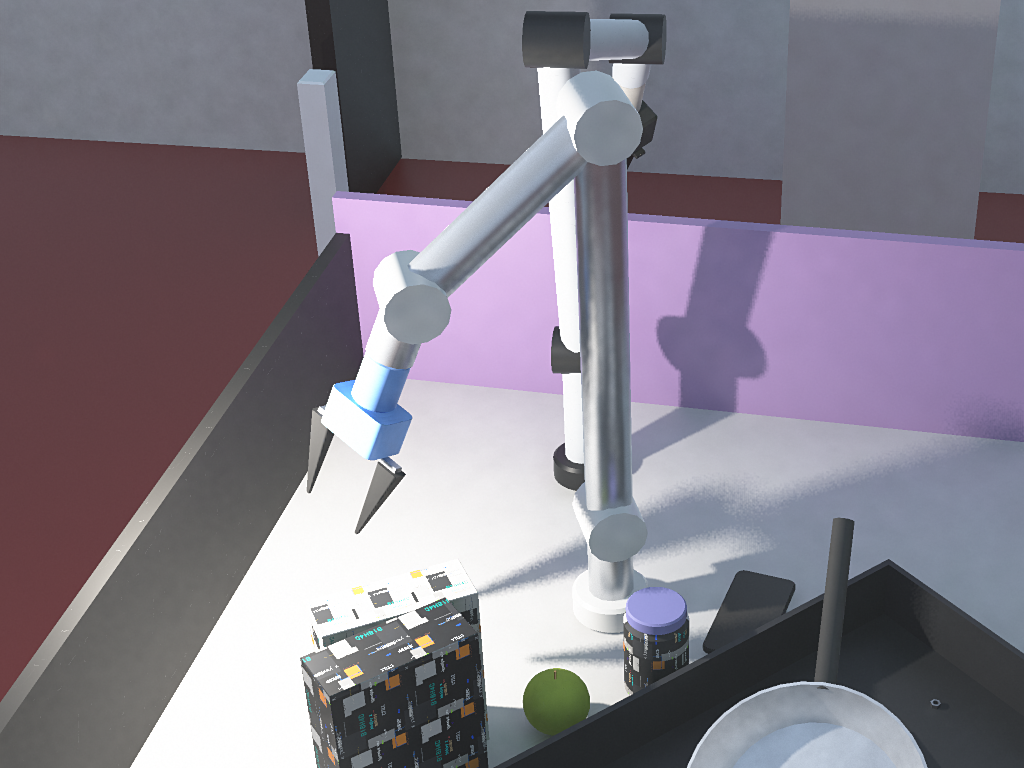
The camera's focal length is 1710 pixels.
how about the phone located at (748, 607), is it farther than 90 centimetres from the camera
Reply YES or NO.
YES
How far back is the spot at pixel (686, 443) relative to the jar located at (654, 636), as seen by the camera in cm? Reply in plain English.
Taking the jar located at (654, 636) as the reference, the spot at pixel (686, 443) is farther away by 47 centimetres.
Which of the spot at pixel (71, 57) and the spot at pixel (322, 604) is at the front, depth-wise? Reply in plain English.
In the depth comparison of the spot at pixel (71, 57) and the spot at pixel (322, 604), the closer one is the spot at pixel (322, 604).
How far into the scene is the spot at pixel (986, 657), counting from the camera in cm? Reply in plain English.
The range from the camera to the spot at pixel (986, 657) is 183 centimetres.
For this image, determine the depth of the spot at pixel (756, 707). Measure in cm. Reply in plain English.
The estimated depth of the spot at pixel (756, 707) from the camera is 168 centimetres.
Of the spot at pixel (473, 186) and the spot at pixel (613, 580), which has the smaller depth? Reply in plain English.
Of the two, the spot at pixel (473, 186) and the spot at pixel (613, 580), the one nearest the camera is the spot at pixel (613, 580).
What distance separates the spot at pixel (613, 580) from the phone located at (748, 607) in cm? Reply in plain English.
The real-world distance between the spot at pixel (613, 580) and the phone located at (748, 607) is approximately 17 centimetres.
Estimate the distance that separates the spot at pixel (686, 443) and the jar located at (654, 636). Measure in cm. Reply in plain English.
The real-world distance between the spot at pixel (686, 443) and the jar located at (654, 636) is approximately 51 centimetres.
